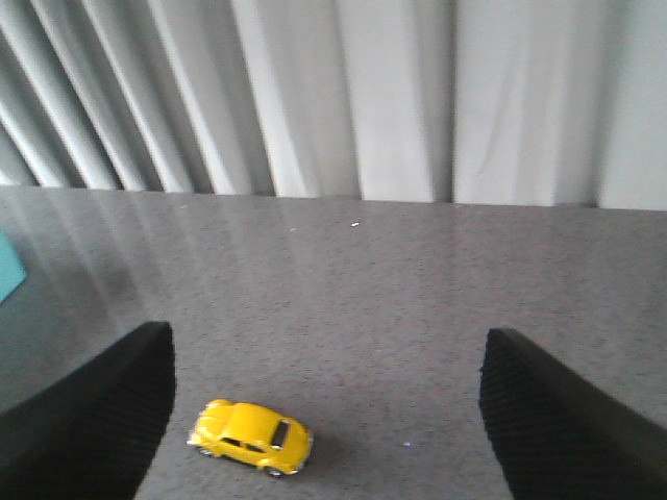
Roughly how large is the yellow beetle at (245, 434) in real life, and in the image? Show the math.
True size ≈ 10.9 cm
Edge pixels: (198, 419), (309, 454)
Size in the image = √((309 − 198)² + (454 − 419)²) = 116 px
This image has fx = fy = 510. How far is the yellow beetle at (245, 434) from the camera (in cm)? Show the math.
Depth = focal length × true size ÷ size in the image = 510 × 10.9 ÷ 116 = 47.9 cm
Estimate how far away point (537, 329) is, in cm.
53.5
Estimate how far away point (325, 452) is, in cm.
45.9
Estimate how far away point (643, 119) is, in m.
0.589
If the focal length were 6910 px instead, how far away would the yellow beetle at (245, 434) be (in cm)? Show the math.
Depth = focal length × true size ÷ size in the image = 6910 × 10.9 ÷ 116 = 649.3 cm
